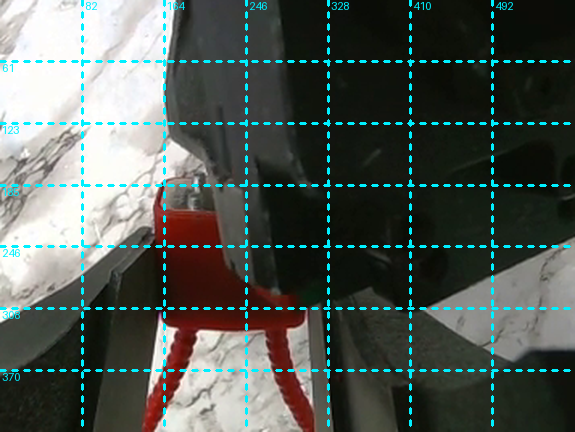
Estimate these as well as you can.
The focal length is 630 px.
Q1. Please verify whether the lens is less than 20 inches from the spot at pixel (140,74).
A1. yes

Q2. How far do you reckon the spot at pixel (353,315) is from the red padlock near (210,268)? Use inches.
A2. roughly 1.9 inches

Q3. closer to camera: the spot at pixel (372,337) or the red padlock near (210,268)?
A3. the spot at pixel (372,337)

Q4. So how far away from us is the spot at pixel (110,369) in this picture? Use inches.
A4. roughly 3.6 inches

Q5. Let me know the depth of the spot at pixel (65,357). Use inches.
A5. roughly 3.0 inches

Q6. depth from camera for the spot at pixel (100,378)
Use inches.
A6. roughly 3.4 inches

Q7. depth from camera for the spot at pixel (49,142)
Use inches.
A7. roughly 12.5 inches

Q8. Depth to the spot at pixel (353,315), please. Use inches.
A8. roughly 3.7 inches

